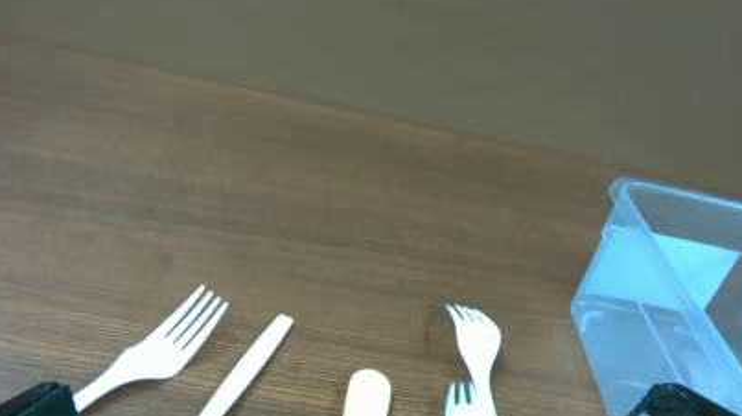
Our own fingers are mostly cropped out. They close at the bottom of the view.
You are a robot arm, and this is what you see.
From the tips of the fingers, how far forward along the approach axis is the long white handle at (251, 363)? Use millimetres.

Approx. 173 millimetres.

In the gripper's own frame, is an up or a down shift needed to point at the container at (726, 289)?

Down.

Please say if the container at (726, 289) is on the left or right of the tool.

Right.

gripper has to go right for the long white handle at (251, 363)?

No.

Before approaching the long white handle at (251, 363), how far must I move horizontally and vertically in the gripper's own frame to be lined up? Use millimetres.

Left 59 millimetres, down 141 millimetres.

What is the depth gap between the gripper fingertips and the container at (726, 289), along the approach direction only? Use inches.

Approx. 10.7 inches.

